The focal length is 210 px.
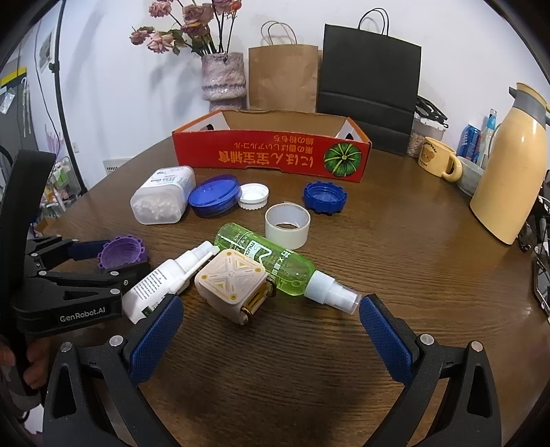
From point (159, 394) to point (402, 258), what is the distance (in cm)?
25.1

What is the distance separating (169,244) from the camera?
0.205 metres

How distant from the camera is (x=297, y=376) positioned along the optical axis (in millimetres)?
116

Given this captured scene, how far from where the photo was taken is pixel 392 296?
161 mm

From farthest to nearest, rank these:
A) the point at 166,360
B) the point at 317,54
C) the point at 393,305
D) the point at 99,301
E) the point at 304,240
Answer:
1. the point at 317,54
2. the point at 304,240
3. the point at 393,305
4. the point at 166,360
5. the point at 99,301

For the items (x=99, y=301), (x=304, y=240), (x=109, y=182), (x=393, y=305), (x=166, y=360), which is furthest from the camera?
(x=109, y=182)

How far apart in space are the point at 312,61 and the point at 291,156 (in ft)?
1.185

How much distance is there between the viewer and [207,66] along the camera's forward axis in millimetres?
418

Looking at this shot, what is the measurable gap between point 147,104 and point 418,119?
953mm

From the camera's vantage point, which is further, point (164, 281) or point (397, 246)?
point (397, 246)

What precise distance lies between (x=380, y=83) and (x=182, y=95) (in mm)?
649

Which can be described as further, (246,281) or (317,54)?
(317,54)

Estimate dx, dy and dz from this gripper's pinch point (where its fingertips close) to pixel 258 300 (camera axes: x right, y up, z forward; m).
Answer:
(-0.011, -0.011, 0.015)

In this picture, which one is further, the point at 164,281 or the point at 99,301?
the point at 164,281

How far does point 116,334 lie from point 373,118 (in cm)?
61.1

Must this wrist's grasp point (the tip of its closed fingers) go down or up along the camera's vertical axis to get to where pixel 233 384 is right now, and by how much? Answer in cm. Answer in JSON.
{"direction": "down", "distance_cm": 6.3}

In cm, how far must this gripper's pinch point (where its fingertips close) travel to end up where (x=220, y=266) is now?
4.3

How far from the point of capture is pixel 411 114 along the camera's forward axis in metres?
0.379

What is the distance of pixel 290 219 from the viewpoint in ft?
0.741

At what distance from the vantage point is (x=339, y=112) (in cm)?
44.5

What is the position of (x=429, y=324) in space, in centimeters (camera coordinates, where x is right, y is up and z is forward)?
(13.9, -8.1, 13.5)

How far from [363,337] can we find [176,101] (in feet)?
2.834

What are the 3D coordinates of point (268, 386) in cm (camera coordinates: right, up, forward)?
(-0.2, -10.0, 11.1)

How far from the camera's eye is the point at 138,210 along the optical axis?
0.213 meters

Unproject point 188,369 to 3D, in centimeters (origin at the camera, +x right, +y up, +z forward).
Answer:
(-5.8, -9.4, 11.6)

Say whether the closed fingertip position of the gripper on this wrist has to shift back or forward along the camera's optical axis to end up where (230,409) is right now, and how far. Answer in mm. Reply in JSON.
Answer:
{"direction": "back", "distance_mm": 32}

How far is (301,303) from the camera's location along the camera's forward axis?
160 mm
